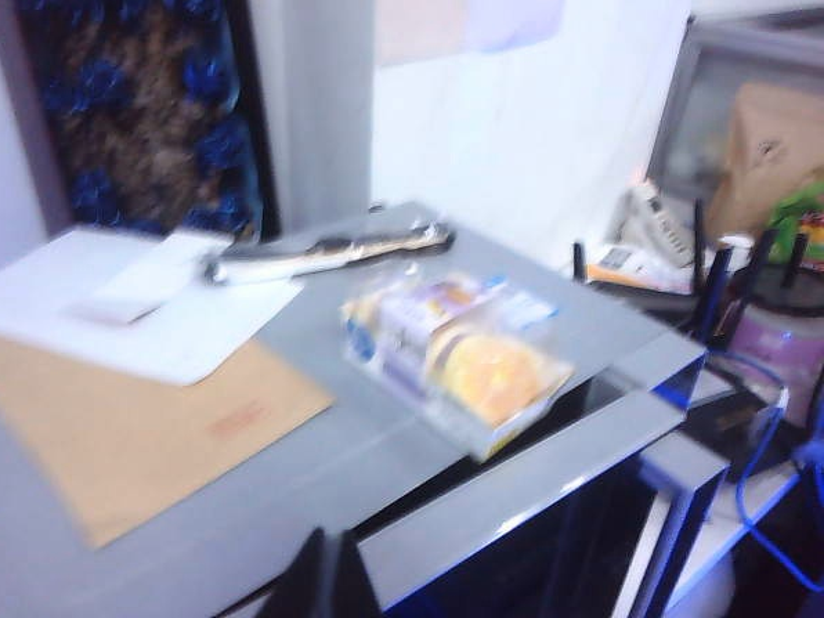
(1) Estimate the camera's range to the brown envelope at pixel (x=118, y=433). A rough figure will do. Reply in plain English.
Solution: 0.35 meters or so.
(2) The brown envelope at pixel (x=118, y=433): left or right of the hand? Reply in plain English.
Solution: I'd say left.
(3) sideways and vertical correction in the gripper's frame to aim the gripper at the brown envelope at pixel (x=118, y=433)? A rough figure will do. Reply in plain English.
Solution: You'd move 0.14 meters to the left and 0.16 meters down.
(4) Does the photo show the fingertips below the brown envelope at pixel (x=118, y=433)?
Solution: Yes.
